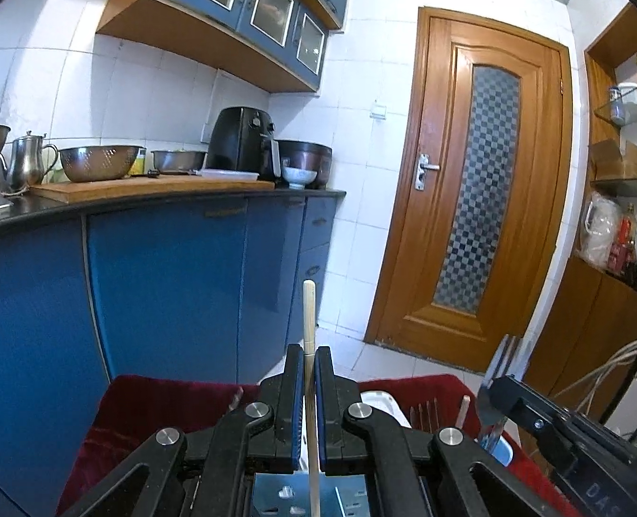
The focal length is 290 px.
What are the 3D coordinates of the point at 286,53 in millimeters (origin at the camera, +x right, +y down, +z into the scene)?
(-133, -900, 1028)

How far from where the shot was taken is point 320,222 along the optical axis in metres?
1.344

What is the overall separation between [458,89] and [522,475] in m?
1.531

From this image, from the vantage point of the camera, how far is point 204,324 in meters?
0.721

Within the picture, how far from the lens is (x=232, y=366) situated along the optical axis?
904mm

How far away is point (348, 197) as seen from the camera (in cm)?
149.5

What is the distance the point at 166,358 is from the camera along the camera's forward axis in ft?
1.976

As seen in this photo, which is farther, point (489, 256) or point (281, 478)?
point (489, 256)

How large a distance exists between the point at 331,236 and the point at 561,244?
1.252 meters

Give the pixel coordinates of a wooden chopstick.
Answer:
[309, 323]

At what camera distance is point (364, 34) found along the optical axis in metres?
1.249

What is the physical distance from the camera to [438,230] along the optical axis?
1.352 m

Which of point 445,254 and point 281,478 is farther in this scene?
point 445,254

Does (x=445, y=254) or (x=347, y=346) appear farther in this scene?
(x=347, y=346)

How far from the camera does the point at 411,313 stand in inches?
58.40

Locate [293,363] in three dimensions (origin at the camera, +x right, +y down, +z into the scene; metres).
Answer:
(-0.010, 0.040, 0.105)

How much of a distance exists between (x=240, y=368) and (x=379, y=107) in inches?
53.78

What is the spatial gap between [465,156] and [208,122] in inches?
48.20
